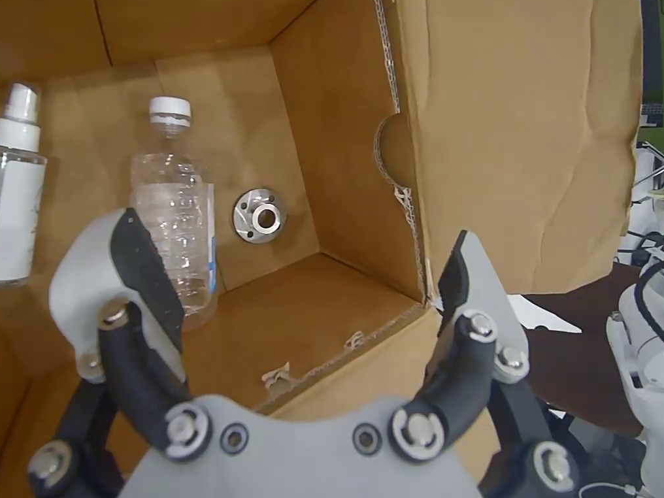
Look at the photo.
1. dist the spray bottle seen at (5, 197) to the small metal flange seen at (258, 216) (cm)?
19.5 centimetres
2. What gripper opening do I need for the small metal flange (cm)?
5.1 centimetres
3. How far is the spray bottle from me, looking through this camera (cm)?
19.5 centimetres
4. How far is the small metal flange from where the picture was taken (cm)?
31.8 centimetres
